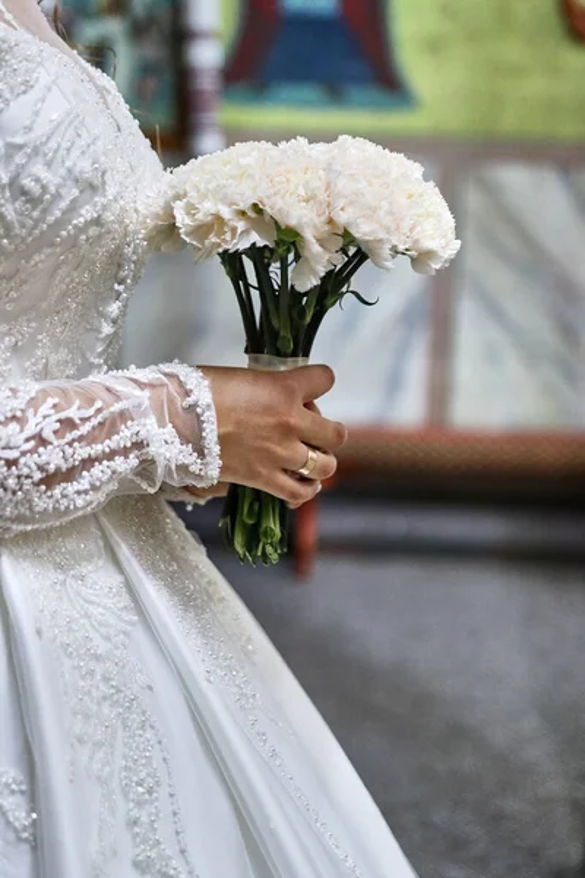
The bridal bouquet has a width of 7.5in.
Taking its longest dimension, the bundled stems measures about 8.5in.
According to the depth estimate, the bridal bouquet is 36.6in from the camera.
